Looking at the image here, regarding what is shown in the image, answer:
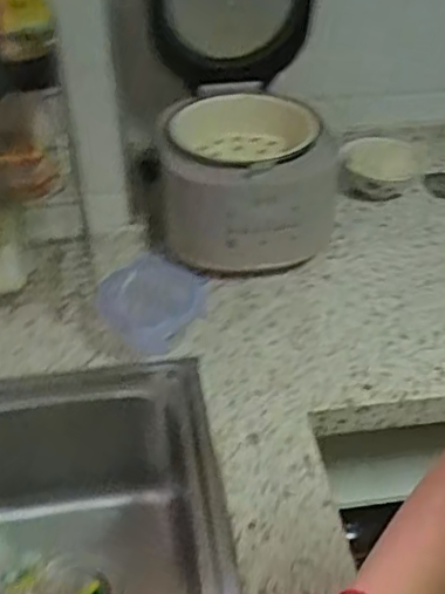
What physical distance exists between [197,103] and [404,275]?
389mm

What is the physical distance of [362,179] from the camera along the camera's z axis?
1.071 meters

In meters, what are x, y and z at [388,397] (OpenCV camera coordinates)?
(0.191, 0.117, 0.780)

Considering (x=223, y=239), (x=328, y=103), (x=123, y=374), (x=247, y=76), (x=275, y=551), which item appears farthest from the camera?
(x=328, y=103)

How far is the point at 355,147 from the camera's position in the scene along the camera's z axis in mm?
1090

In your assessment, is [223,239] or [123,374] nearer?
[123,374]

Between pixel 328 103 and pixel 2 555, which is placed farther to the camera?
pixel 328 103

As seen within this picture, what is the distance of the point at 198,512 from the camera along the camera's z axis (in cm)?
67.5

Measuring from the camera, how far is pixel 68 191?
2.964 ft

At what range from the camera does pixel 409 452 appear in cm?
102.8

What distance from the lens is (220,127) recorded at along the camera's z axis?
1.031 metres

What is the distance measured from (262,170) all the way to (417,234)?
302 mm

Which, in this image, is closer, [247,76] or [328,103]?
[247,76]

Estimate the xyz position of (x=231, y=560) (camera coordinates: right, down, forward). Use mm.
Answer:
(8, 245, 620)

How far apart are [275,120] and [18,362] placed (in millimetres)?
505

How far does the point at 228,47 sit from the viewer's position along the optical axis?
3.240 feet

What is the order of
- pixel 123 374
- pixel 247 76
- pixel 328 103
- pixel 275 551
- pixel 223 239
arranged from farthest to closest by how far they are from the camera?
pixel 328 103 > pixel 247 76 > pixel 223 239 > pixel 123 374 > pixel 275 551

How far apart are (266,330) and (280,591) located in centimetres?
34.1

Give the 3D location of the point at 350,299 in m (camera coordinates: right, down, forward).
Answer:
(0.174, 0.004, 0.921)

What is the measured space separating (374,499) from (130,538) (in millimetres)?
395

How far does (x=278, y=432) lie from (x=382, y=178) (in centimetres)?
52.7

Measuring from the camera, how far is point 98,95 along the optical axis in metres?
0.876

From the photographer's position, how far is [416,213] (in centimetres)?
107.3
